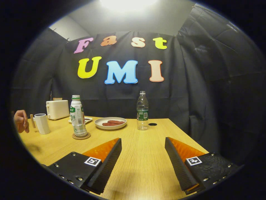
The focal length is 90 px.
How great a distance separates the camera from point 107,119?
0.614m

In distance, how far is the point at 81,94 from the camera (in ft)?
3.108

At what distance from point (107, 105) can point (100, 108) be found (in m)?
0.077

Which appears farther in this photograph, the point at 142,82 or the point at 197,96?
the point at 142,82

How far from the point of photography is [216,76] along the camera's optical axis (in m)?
0.492

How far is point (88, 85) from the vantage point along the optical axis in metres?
0.951

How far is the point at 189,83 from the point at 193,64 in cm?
27.6

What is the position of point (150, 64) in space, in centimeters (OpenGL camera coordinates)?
(17.8, 46.2, -93.1)

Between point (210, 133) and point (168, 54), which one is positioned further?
point (168, 54)

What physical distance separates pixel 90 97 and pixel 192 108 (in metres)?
1.064

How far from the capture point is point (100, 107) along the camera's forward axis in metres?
0.922

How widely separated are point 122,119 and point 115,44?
42.41 inches

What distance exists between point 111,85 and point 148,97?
41.1 cm

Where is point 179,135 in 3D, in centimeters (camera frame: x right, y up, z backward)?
(19.9, -18.1, -33.1)

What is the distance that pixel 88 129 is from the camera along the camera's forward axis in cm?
45.6

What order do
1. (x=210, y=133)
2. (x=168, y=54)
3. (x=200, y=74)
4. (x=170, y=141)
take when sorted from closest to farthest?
1. (x=170, y=141)
2. (x=210, y=133)
3. (x=200, y=74)
4. (x=168, y=54)

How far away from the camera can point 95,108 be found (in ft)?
3.033

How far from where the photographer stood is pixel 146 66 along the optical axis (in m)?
0.930

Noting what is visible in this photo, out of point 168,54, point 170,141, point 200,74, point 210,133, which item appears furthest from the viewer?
point 168,54

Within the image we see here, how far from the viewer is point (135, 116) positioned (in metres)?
0.897

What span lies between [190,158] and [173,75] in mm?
983

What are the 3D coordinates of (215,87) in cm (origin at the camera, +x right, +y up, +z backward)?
(68.3, 13.0, -52.7)
